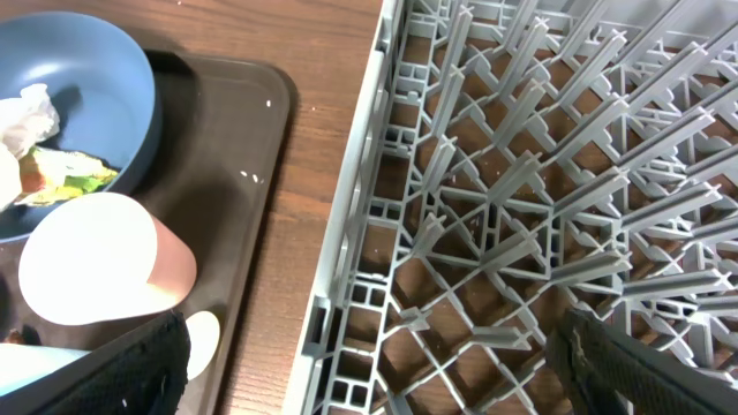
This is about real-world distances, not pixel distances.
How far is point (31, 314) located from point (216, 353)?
15.2 cm

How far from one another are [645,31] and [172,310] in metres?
0.45

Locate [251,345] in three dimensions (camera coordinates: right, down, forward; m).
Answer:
(-0.085, 0.104, 0.277)

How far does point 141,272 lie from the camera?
20.8 cm

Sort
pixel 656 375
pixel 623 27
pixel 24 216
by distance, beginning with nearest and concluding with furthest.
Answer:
pixel 656 375 → pixel 24 216 → pixel 623 27

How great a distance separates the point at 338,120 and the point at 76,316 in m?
0.24

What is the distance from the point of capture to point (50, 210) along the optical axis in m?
0.30

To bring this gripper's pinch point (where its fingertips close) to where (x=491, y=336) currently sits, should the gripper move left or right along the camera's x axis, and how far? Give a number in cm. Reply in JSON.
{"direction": "right", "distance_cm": 8.5}

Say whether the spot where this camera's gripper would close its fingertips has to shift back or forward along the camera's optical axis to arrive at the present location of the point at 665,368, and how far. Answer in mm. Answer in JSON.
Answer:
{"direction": "back", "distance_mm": 30}

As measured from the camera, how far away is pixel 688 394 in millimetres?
59

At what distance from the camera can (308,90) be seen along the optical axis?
0.35 m

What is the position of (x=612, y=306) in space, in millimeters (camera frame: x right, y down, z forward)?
(181, 73, 271)

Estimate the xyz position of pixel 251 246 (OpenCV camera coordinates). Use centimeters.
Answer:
(-9.0, 3.2, 29.7)

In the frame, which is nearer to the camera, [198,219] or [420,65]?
[198,219]

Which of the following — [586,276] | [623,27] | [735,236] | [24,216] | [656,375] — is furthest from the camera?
[623,27]

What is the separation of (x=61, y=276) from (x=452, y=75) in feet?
0.86

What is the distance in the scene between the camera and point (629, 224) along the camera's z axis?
11.20 inches

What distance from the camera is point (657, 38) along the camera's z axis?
309mm

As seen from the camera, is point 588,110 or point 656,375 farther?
point 588,110

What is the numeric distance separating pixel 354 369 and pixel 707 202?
24.8cm

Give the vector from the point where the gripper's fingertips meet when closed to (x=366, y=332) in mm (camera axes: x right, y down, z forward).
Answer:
(1, 58, 180)

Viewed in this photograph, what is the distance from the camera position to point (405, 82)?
1.092ft

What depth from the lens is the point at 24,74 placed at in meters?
0.34

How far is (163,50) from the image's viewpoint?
13.66 inches

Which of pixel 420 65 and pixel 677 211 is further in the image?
pixel 420 65

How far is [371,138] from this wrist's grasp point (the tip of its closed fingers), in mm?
179

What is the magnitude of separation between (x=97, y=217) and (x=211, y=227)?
9.4 cm
